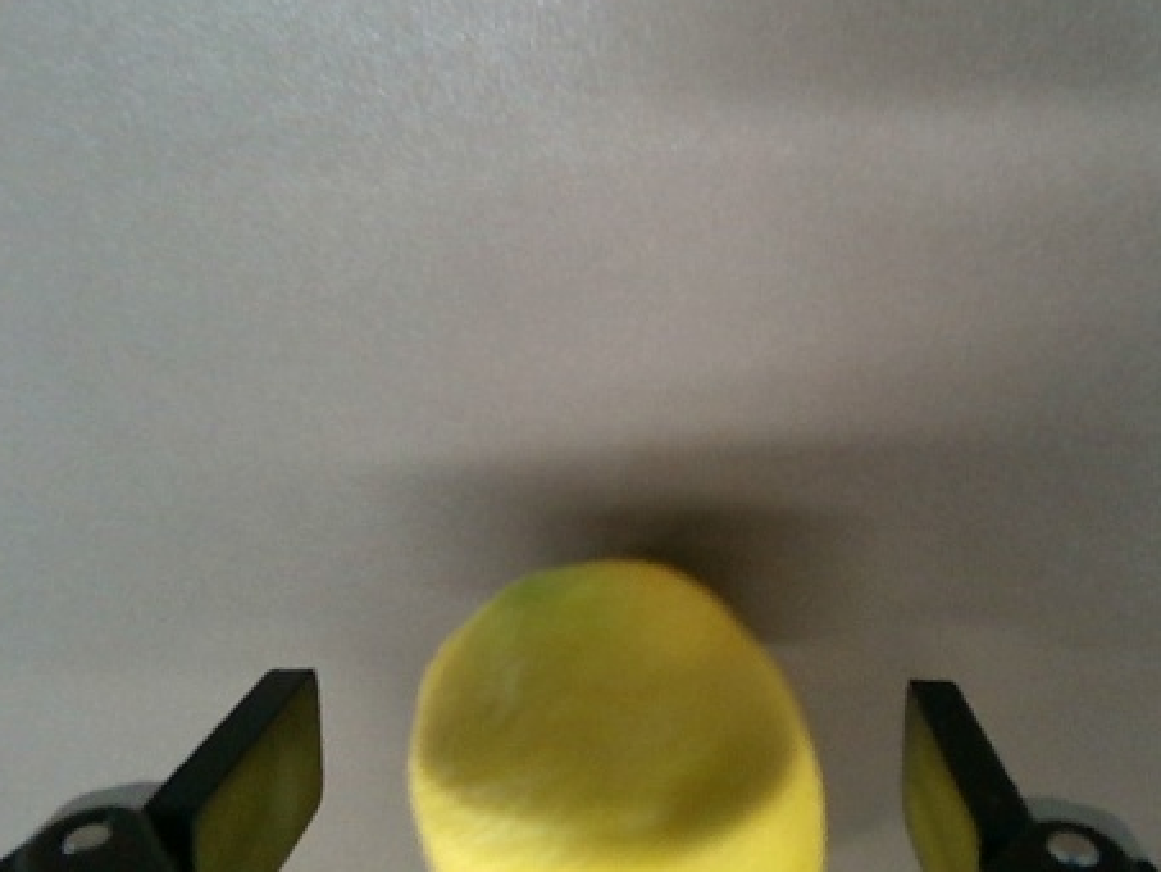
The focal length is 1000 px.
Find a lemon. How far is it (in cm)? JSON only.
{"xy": [613, 783], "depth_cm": 13.5}
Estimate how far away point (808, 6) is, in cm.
15.3
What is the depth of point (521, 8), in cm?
15.9
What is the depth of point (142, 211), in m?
0.178
